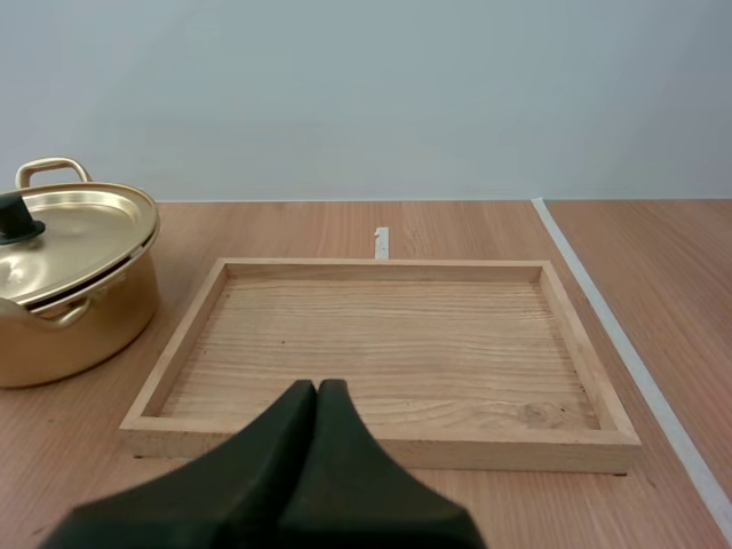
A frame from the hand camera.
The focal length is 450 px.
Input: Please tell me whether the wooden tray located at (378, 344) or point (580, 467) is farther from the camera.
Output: wooden tray located at (378, 344)
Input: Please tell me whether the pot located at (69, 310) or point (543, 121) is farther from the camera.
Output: point (543, 121)
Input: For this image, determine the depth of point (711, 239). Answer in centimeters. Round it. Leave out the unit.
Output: 40
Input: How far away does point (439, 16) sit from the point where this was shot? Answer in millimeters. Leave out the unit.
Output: 373
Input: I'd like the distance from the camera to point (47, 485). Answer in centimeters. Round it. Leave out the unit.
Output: 23
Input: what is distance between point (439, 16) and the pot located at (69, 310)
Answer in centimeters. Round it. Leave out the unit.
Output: 35
